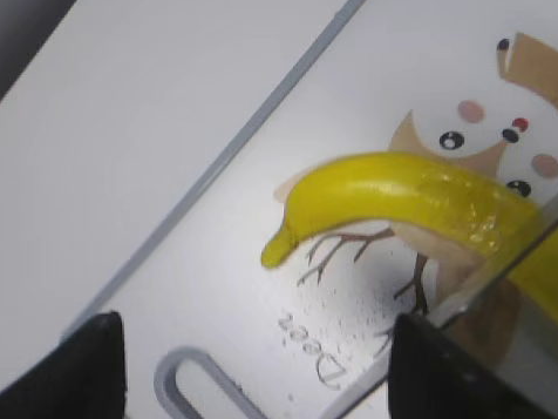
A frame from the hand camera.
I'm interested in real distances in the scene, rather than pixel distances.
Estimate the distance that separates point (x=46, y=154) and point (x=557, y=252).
0.290 meters
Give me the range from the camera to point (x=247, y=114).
0.326 meters
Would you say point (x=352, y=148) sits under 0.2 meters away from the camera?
no
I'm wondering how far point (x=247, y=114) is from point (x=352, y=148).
0.063 meters
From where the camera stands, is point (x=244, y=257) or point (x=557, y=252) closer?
point (x=557, y=252)
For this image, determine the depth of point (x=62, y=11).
0.414 meters
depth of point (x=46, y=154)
0.358 meters
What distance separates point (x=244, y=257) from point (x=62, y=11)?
0.241 meters
